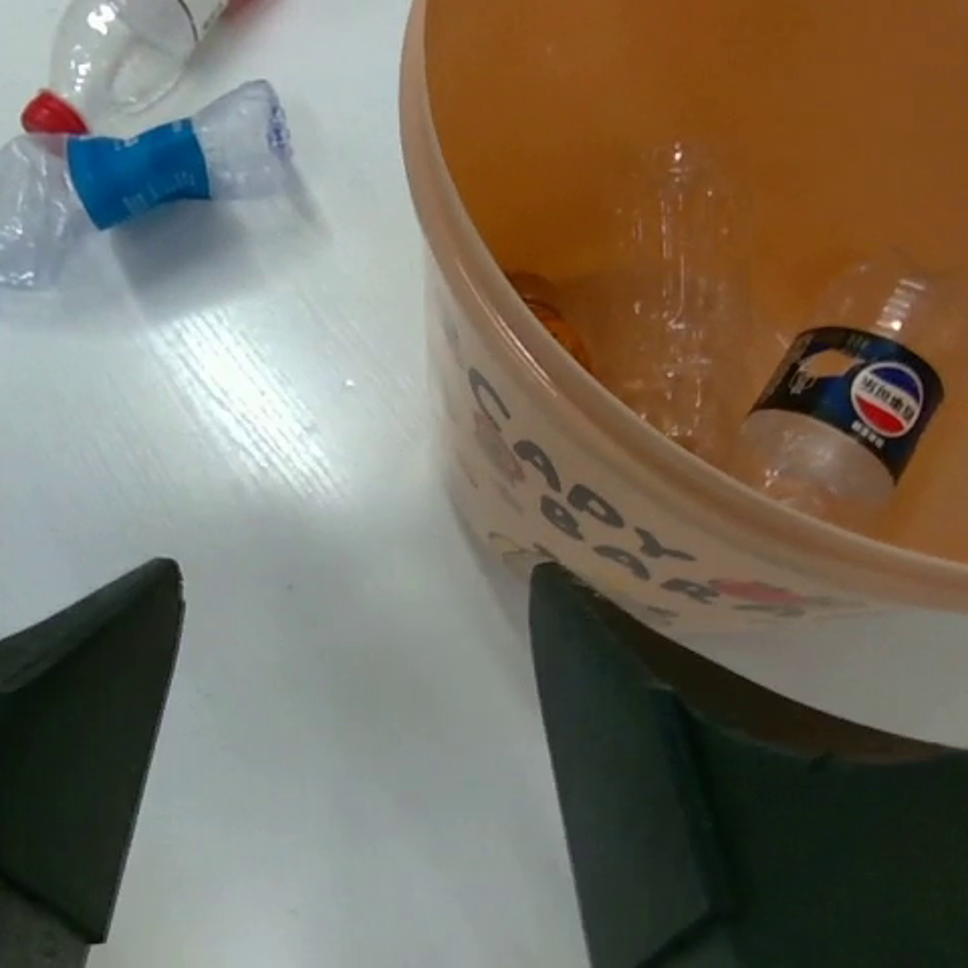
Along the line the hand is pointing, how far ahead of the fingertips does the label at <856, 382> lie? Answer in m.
around 0.128 meters

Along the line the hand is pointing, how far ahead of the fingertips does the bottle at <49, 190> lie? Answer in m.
around 0.273 meters

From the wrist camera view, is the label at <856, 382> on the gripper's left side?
nope

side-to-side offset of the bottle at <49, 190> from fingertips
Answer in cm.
left: 15.9 centimeters

